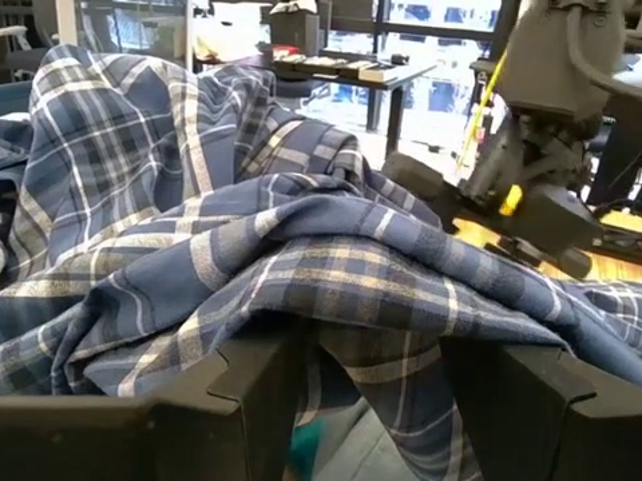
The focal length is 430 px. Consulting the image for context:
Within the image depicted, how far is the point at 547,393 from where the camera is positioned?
5.9cm

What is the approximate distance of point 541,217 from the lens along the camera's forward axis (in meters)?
0.281

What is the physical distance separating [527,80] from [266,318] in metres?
0.235

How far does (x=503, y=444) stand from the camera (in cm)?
7.2

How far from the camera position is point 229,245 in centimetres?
9.4

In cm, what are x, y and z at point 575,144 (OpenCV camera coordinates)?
(16.9, -6.4, 28.4)

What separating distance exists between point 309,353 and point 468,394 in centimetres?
3.4

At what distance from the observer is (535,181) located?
0.293 metres

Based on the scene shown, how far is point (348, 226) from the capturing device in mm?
88

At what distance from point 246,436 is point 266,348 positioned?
0.020 m

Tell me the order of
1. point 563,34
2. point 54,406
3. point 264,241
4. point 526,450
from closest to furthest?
point 54,406 → point 526,450 → point 264,241 → point 563,34

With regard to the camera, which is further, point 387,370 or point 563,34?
point 563,34

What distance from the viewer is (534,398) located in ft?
0.204

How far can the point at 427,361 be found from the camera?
0.321ft

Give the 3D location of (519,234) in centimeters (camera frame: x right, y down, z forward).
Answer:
(13.6, -0.4, 29.4)

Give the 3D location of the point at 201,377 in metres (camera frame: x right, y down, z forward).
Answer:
(-0.018, 0.021, 0.065)

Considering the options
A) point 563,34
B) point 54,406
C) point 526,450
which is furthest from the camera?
point 563,34

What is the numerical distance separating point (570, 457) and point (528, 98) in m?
0.244

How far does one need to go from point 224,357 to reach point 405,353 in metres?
0.043

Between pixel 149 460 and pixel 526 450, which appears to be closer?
pixel 149 460

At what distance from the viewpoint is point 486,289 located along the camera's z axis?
83mm

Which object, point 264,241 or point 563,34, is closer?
point 264,241
